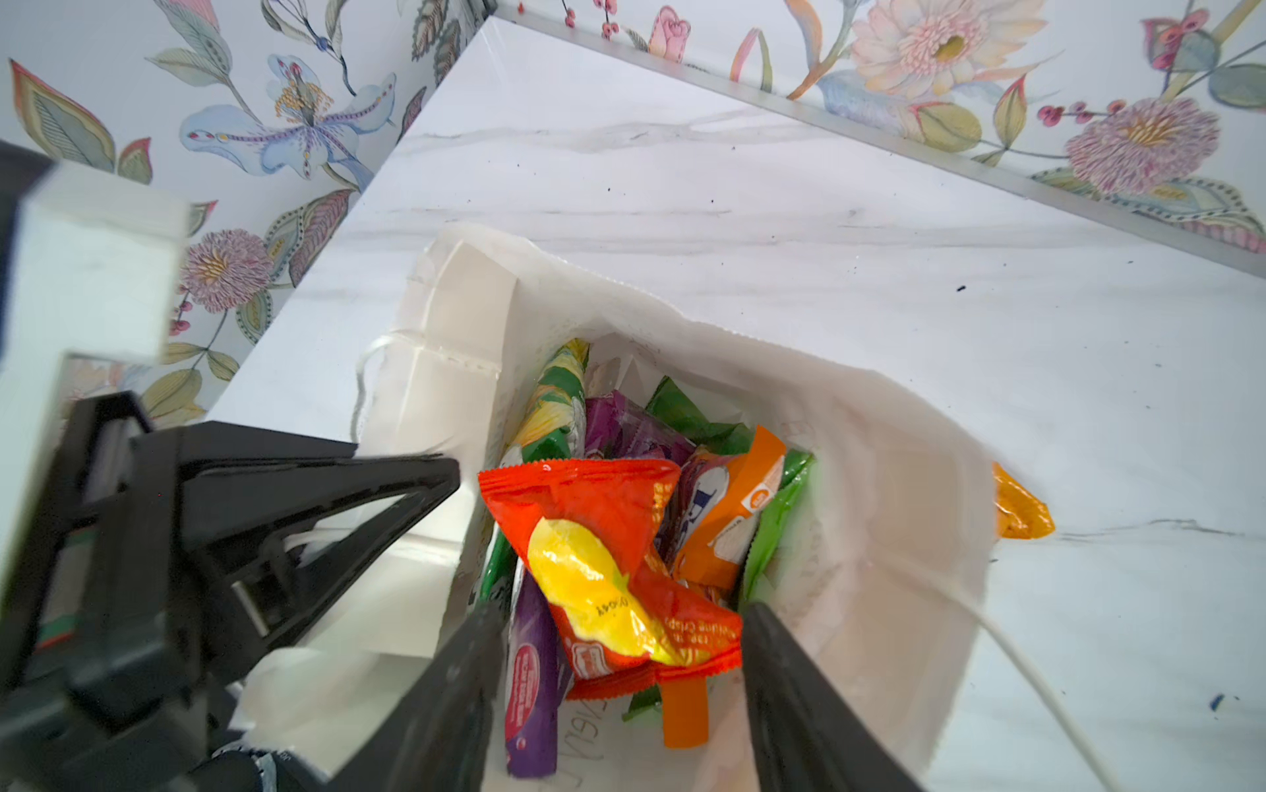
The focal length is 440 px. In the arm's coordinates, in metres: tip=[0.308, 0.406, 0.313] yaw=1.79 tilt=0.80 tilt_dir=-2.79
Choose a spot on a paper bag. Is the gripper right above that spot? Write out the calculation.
Paper bag: at (437, 323)
Going straight down, the gripper lands at: (637, 590)
Offset right in the picture: about -0.071 m
Offset up in the picture: about 0.089 m
Picture right, in the arm's axes = (cos(yaw), sin(yaw)) = (cos(1.79), sin(1.79)) = (-0.217, 0.976)
Picture up, in the arm's axes = (-sin(yaw), cos(yaw)) = (-0.976, -0.217)
Move = offset right * picture right + offset up * picture up = -0.071 * (-0.217, 0.976) + 0.089 * (-0.976, -0.217) = (-0.071, -0.089) m
New position = tip + move = (0.308, 0.406) + (-0.071, -0.089) = (0.237, 0.317) m
Length of the move = sqrt((-0.071)^2 + (-0.089)^2) = 0.114 m
Lined up (within 0.02 m)? 0.114 >= 0.02, so no
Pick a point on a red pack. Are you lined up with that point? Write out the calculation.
Red pack: at (604, 547)
Going straight down, the gripper lands at: (637, 590)
Offset right in the picture: about -0.011 m
Offset up in the picture: about 0.013 m
Picture right, in the arm's axes = (cos(yaw), sin(yaw)) = (cos(1.79), sin(1.79)) = (-0.217, 0.976)
Picture up, in the arm's axes = (-sin(yaw), cos(yaw)) = (-0.976, -0.217)
Move = offset right * picture right + offset up * picture up = -0.011 * (-0.217, 0.976) + 0.013 * (-0.976, -0.217) = (-0.010, -0.014) m
New position = tip + move = (0.308, 0.406) + (-0.010, -0.014) = (0.298, 0.392) m
Length of the move = sqrt((-0.010)^2 + (-0.014)^2) = 0.017 m
Lined up (within 0.02 m)? 0.017 < 0.02, so yes
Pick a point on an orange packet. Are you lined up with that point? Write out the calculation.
Orange packet: at (1022, 514)
Going straight down, the gripper lands at: (637, 590)
Offset right in the picture: about 0.274 m
Offset up in the picture: about 0.027 m
Picture right, in the arm's axes = (cos(yaw), sin(yaw)) = (cos(1.79), sin(1.79)) = (-0.217, 0.976)
Picture up, in the arm's axes = (-sin(yaw), cos(yaw)) = (-0.976, -0.217)
Move = offset right * picture right + offset up * picture up = 0.274 * (-0.217, 0.976) + 0.027 * (-0.976, -0.217) = (-0.086, 0.262) m
New position = tip + move = (0.308, 0.406) + (-0.086, 0.262) = (0.222, 0.668) m
Length of the move = sqrt((-0.086)^2 + 0.262^2) = 0.276 m
Lined up (within 0.02 m)? 0.276 >= 0.02, so no
